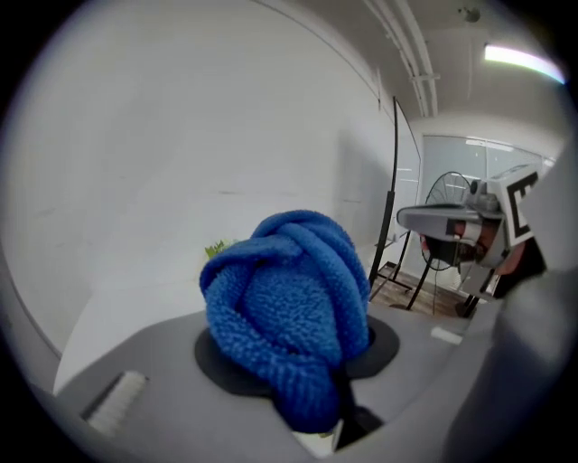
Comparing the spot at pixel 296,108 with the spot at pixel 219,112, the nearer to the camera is the spot at pixel 219,112.
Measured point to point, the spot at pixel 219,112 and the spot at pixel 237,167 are 20.7cm apart.
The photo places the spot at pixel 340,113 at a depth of 65.4cm.
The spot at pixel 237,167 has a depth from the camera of 43.8cm.
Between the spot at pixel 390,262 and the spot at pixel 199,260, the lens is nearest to the spot at pixel 199,260.
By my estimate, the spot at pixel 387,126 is 108.3cm from the camera.
